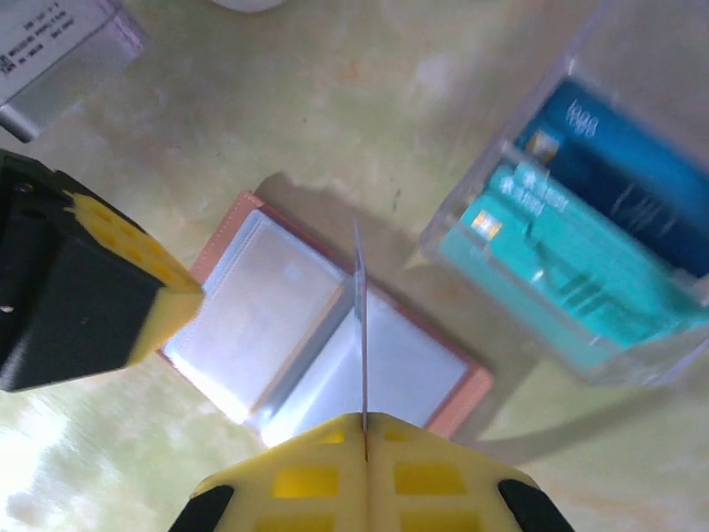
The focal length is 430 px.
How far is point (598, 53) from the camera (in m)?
0.196
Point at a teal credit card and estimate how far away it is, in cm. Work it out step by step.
Pixel: (527, 241)
Edge pixels: (473, 202), (653, 340)
Span in pixels = √((653 − 473)² + (340 − 202)²) = 227 px
Actual span ≈ 8.7 cm
Distance from the camera = focal length × actual span / span in pixels = 430 × 8.7 / 227 = 16.5 cm
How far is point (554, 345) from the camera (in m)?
0.198
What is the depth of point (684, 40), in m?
0.189
